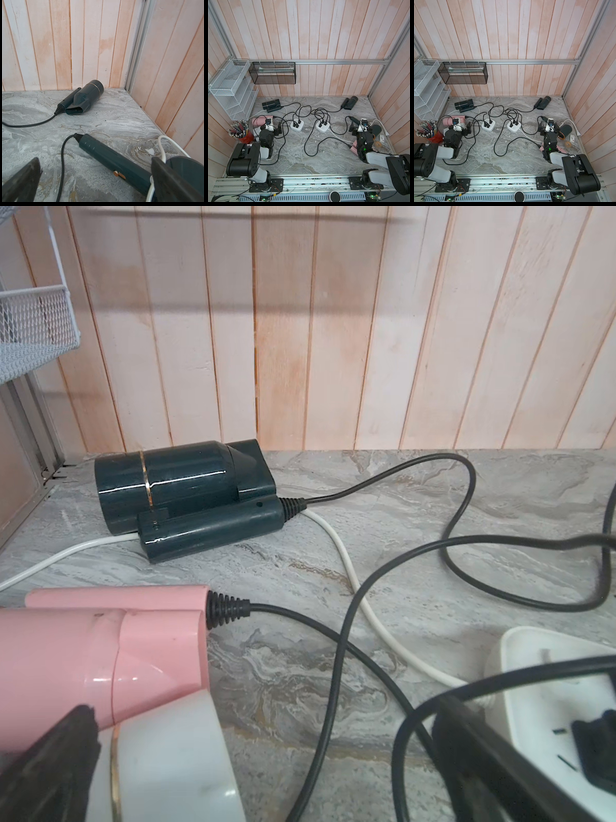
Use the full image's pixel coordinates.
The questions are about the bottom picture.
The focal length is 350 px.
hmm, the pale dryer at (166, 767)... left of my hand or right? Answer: left
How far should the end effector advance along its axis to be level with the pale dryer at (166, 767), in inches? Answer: 0.3
